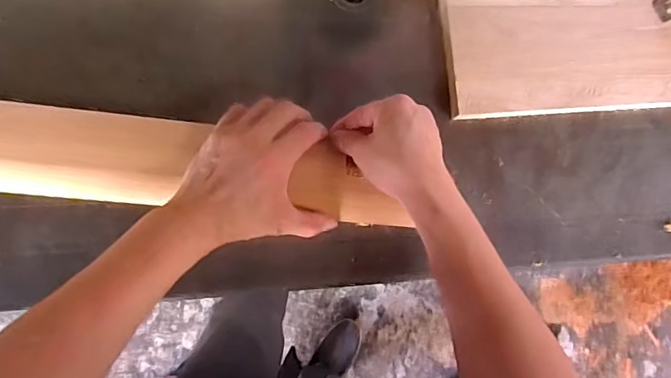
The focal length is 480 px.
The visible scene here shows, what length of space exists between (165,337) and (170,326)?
31 millimetres

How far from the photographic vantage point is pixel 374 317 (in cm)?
136.2

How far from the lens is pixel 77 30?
480mm

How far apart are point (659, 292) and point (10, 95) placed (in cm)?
166.2

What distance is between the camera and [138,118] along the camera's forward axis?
454 millimetres

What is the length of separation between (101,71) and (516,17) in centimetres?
41.5

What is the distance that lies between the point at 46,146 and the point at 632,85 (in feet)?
1.898

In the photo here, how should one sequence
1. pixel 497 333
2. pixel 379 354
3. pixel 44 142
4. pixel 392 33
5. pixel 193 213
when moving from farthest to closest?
1. pixel 379 354
2. pixel 392 33
3. pixel 44 142
4. pixel 193 213
5. pixel 497 333

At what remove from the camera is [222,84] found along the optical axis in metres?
0.482

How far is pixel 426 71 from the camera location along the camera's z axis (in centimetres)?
49.9

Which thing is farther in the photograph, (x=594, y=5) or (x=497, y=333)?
(x=594, y=5)

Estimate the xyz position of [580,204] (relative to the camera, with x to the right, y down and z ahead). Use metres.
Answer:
(0.264, 0.017, 0.492)

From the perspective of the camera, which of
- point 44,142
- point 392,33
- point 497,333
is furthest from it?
point 392,33

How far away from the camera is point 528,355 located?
33.0 centimetres

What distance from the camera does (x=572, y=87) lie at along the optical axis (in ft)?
1.562

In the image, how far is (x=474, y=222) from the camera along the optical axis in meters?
0.357

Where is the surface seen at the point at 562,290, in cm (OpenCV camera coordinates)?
(68.7, 30.6, 139.8)

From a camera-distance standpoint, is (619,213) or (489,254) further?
(619,213)

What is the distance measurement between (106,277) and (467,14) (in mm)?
393

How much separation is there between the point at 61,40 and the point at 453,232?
40.4 centimetres

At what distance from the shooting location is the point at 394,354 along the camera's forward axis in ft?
4.467

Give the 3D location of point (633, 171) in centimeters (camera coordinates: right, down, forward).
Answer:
(32.7, -1.9, 49.4)

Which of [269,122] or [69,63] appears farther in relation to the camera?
[69,63]
